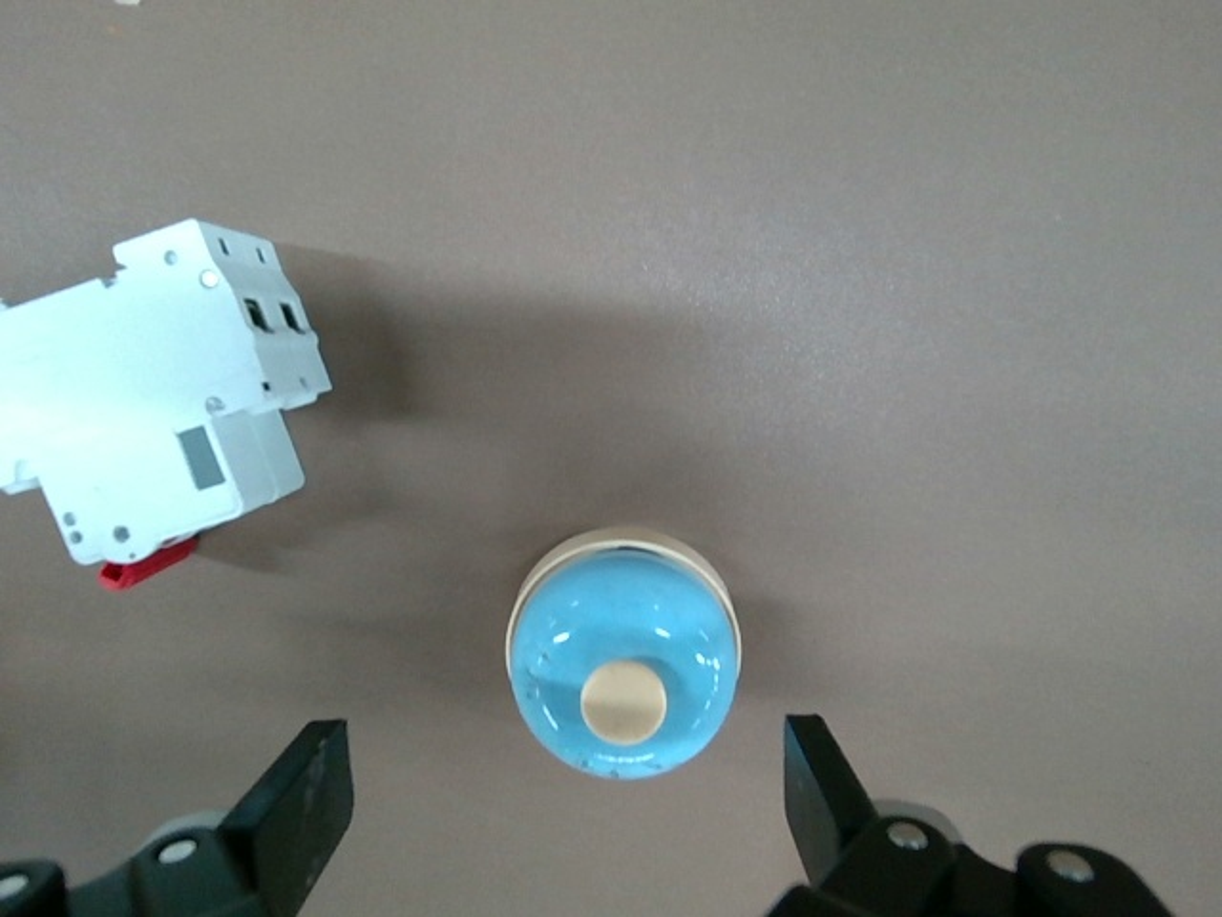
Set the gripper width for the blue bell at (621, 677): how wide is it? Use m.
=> 0.059
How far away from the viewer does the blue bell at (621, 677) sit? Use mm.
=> 171
